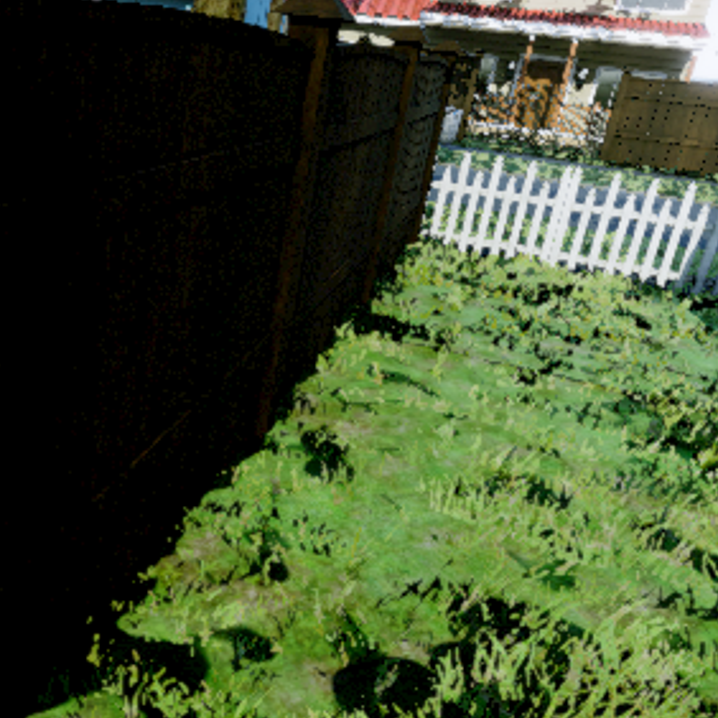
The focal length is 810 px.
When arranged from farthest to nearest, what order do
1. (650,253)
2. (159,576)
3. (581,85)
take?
(581,85), (650,253), (159,576)

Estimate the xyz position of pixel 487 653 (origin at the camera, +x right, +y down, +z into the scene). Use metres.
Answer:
(0.43, 1.07, 3.11)

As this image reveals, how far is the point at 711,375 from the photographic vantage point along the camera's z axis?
712cm

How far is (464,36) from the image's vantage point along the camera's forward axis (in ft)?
93.4

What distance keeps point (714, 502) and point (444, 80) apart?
6340mm

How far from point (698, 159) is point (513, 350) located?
20.3 meters

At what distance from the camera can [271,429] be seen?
4.62 m

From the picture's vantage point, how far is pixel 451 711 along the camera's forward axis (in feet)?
9.39

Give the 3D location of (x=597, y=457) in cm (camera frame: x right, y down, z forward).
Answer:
(129, 57, 506)

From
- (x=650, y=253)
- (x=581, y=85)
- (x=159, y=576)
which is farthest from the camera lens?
(x=581, y=85)

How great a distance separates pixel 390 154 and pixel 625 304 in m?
3.24

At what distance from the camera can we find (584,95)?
28471mm

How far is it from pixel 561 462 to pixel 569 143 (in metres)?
23.7

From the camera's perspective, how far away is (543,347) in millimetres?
7057

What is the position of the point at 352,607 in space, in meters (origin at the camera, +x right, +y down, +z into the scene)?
(-0.05, 0.99, 3.27)

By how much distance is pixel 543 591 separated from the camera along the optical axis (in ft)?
12.1

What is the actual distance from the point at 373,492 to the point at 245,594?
1148 millimetres

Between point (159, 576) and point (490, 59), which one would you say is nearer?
point (159, 576)

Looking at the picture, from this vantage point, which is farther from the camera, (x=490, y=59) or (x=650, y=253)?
(x=490, y=59)

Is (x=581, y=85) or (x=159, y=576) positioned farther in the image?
(x=581, y=85)

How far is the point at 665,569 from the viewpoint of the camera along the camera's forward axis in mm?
3995

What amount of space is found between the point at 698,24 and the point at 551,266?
811 inches

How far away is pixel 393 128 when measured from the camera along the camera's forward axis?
22.5ft
